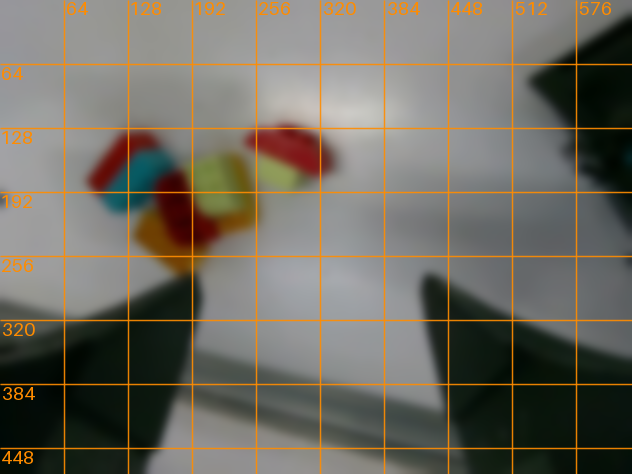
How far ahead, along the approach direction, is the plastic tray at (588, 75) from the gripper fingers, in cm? About 12.2cm
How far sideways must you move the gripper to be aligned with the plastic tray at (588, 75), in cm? Right: 15.0cm
